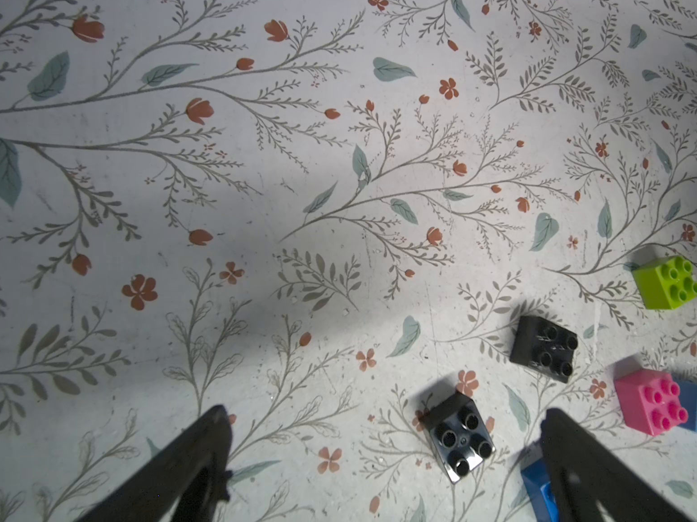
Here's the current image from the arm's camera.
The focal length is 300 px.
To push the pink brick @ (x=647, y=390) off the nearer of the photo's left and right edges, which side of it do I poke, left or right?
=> left
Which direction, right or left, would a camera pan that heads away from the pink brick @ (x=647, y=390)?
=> left
